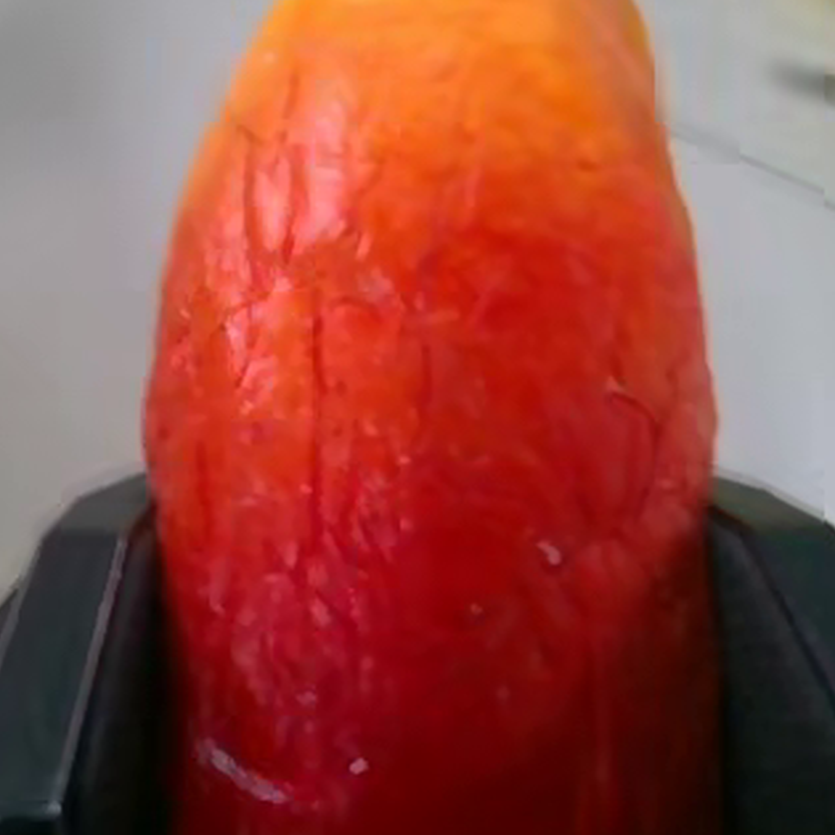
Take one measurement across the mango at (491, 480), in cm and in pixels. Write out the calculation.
Actual span ≈ 3.9 cm
Endpoints: (153, 487), (709, 477)
Apparent span = sqrt((709 - 153)^2 + (487 - 477)^2) = 556 px
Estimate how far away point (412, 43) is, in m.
0.077
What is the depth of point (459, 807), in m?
0.062
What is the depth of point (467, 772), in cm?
6.2
